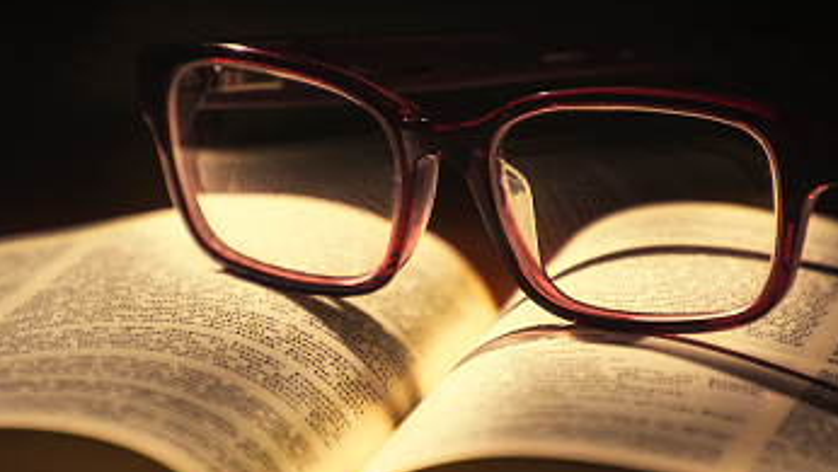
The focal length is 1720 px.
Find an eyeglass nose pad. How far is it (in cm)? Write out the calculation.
Pixel: (422, 199)
Endpoints: (405, 262), (432, 156)
Size in pixels = sqrt((432 - 405)^2 + (262 - 156)^2) = 109 px
Actual size: about 2.1 cm
Depth = focal length * actual size / size in pixels = 1720 * 2.1 / 109 = 33.1 cm
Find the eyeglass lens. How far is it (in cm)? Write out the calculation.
Pixel: (640, 209)
Endpoints: (495, 170), (773, 243)
Size in pixels = sqrt((773 - 495)^2 + (243 - 170)^2) = 287 px
Actual size: about 5.3 cm
Depth = focal length * actual size / size in pixels = 1720 * 5.3 / 287 = 31.8 cm
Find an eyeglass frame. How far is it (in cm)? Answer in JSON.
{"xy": [478, 158], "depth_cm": 31.7}
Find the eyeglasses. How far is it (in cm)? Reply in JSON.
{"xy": [524, 165], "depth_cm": 31.9}
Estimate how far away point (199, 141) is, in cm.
35.8
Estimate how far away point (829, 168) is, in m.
0.292
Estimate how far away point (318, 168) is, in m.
0.352
